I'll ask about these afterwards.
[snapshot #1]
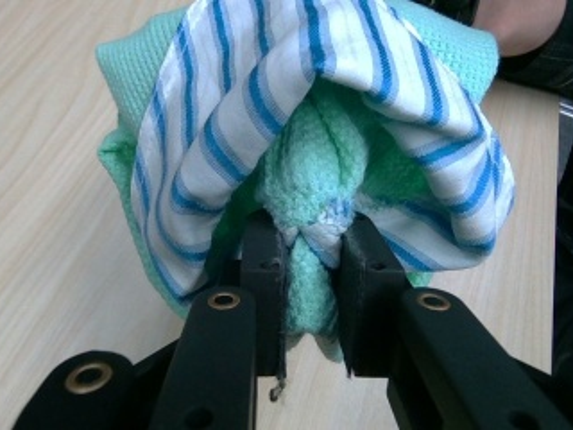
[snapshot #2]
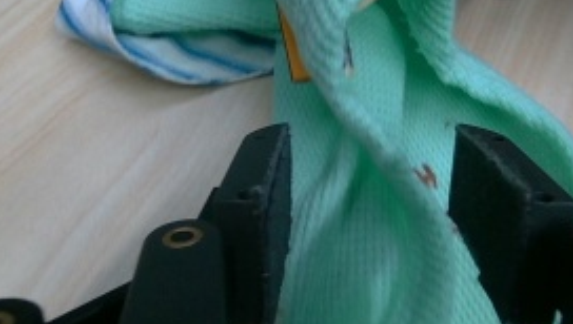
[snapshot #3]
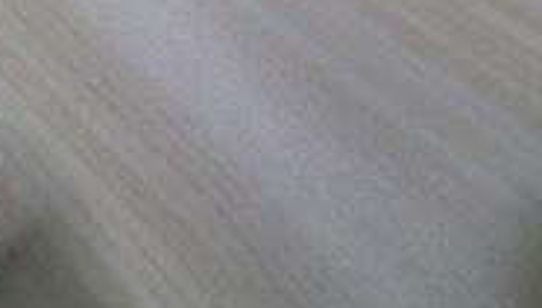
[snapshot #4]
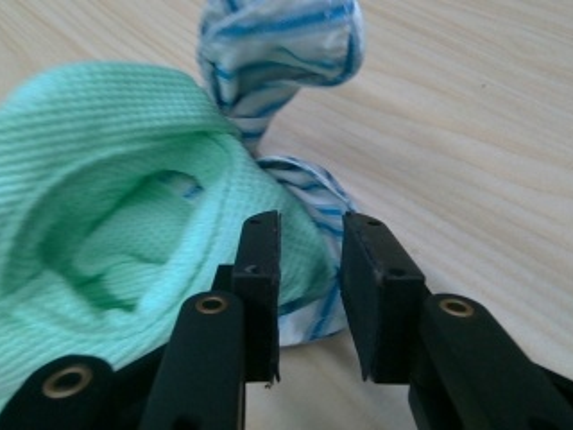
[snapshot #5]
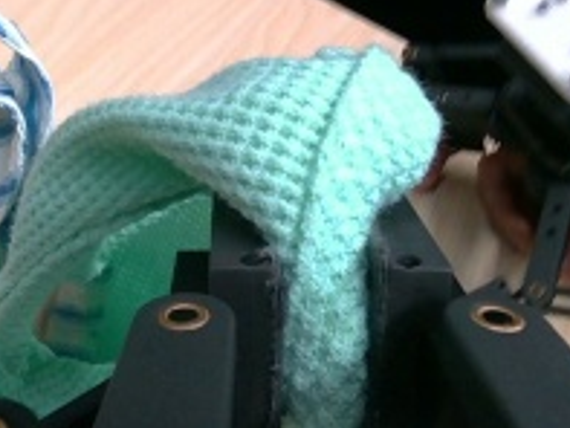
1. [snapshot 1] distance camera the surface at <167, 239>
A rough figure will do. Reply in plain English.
From the lens, the surface at <167, 239> is about 9 centimetres away.
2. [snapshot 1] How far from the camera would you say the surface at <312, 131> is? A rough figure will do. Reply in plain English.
Looking through the camera, the surface at <312, 131> is about 9 centimetres away.
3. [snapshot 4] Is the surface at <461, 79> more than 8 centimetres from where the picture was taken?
yes
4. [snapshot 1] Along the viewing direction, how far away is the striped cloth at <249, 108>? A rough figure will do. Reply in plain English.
In camera coordinates, the striped cloth at <249, 108> has a depth of 7 centimetres.
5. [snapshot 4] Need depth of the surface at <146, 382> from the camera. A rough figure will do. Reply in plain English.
The distance from the camera to the surface at <146, 382> is 6 centimetres.
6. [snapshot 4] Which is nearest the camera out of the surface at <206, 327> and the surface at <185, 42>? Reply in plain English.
Of the surface at <206, 327> and the surface at <185, 42>, the lower depth value goes to the surface at <206, 327>.
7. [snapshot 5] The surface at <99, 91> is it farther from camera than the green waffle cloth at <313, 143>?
yes
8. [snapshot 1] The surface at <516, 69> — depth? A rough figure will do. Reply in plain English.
The surface at <516, 69> sits 32 centimetres from the camera.
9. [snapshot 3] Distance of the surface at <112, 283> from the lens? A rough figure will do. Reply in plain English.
Measured from the camera, the surface at <112, 283> is 10 centimetres away.
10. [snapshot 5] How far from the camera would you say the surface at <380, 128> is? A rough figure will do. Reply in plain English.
Looking through the camera, the surface at <380, 128> is about 9 centimetres away.
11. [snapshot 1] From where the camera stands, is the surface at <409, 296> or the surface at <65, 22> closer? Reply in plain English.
Between the surface at <65, 22> and the surface at <409, 296>, the nearer to the camera turns out to be the surface at <409, 296>.
